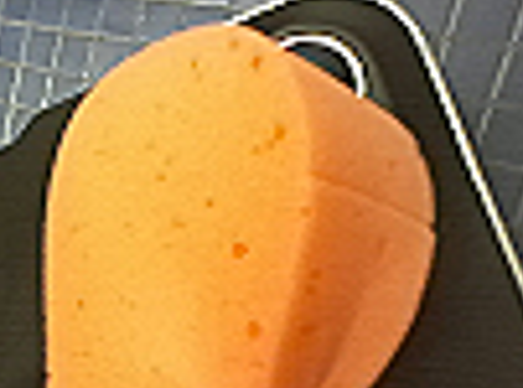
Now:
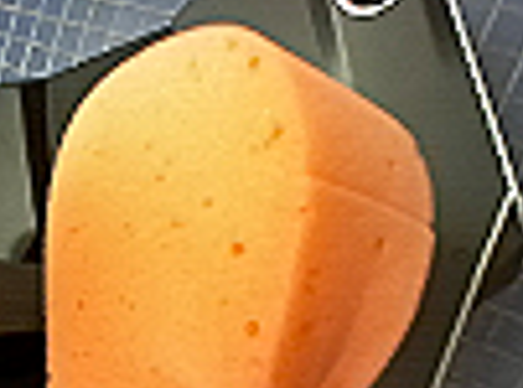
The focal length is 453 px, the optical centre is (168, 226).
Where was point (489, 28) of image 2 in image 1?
[502, 79]
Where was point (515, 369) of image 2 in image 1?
out of view
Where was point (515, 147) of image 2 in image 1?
out of view
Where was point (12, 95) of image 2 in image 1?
out of view
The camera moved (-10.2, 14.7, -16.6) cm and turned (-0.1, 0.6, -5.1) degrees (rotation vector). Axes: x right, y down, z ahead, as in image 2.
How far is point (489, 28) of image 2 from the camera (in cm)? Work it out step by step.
Same point in image 1: (502, 79)
Lens distortion: small
Without the rotation = (502, 79) rotated by (0.1, -0.6, 5.1) degrees = (507, 109)
Disparity in y = 109 − 28 = 81 px
Pixels from centre = 109 − 226 = -117 px
Depth = (focal length × move down − pixels from centre × move ahead) ÷ disparity = (453 × 14.7 − (-117) × (-16.6)) ÷ 81 = (6659.1 − 1942.2) ÷ 81 = 4716.9 ÷ 81 = 58.2 cm
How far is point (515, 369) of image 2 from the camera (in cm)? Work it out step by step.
Same point in image 1: out of view, so can't triangulate
Depth by eye ≈ 57.8 cm
